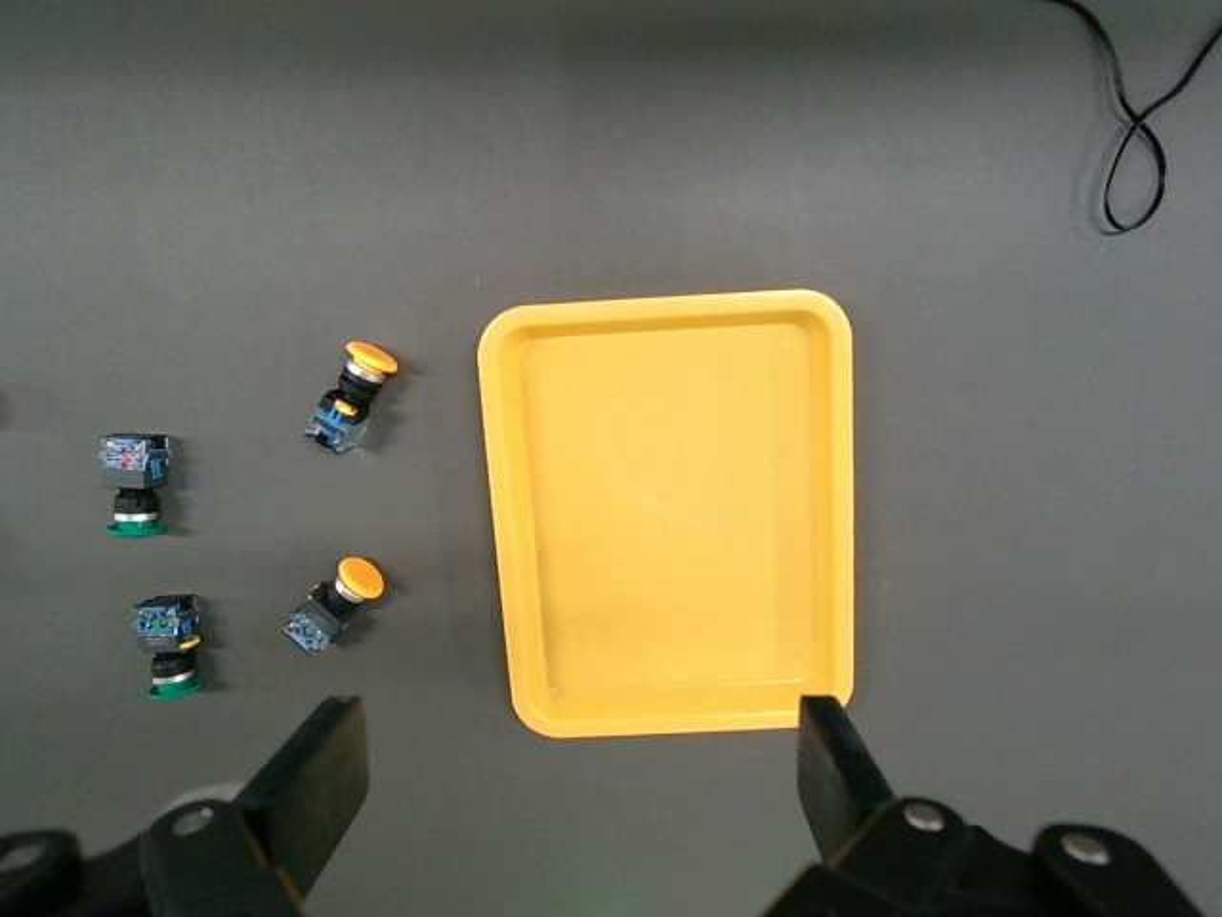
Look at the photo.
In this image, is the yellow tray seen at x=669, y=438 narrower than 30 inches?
Yes.

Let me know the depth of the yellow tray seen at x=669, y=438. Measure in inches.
22.0 inches.

